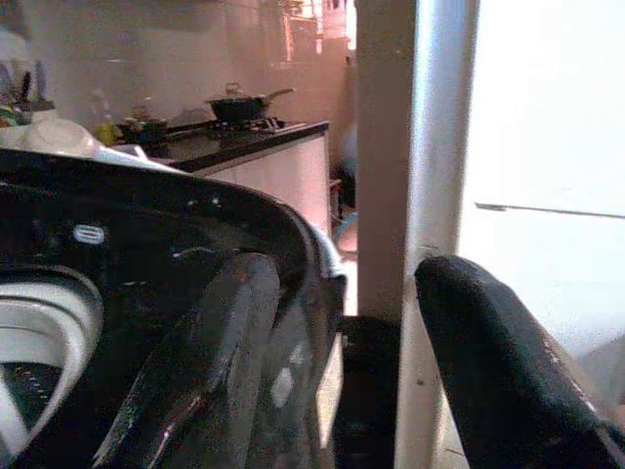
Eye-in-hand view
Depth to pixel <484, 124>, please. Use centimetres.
30.7 centimetres.
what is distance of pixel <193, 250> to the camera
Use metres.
0.320 metres.
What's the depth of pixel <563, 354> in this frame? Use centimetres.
6.3 centimetres.
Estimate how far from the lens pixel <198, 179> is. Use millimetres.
346 millimetres.
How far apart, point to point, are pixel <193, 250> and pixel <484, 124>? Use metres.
0.252 metres.
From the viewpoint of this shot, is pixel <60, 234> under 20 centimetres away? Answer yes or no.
No.
